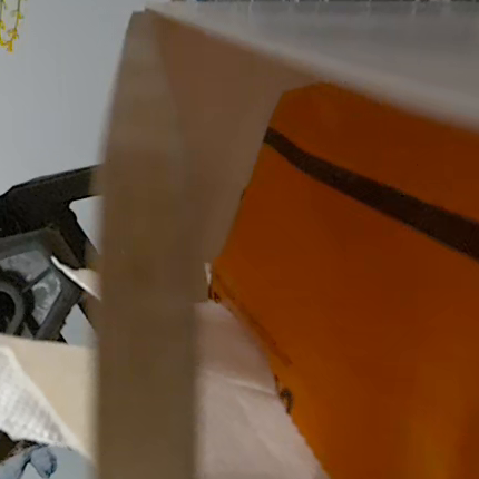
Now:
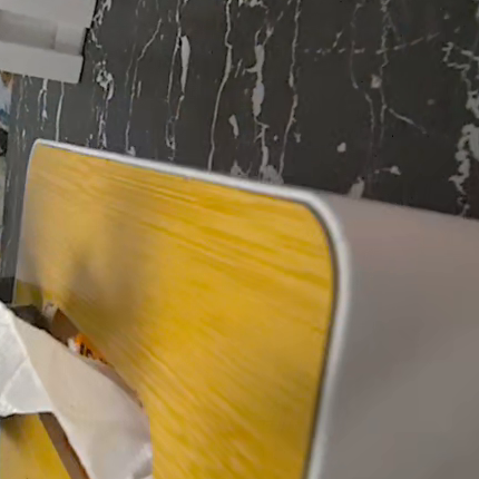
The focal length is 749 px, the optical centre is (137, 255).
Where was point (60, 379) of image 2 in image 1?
moved
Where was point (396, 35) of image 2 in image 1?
out of view
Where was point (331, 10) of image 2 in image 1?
out of view
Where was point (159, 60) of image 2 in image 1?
out of view
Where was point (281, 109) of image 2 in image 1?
out of view
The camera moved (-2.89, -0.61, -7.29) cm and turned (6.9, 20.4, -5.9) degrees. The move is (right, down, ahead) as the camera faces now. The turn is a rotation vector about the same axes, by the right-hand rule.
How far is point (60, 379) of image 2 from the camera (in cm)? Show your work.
Match in image 1: it moved, so can't triangulate
Depth by eye ≈ 17.7 cm
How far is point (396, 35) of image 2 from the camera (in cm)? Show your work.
Match in image 1: out of view, so can't triangulate
Depth by eye ≈ 24.7 cm
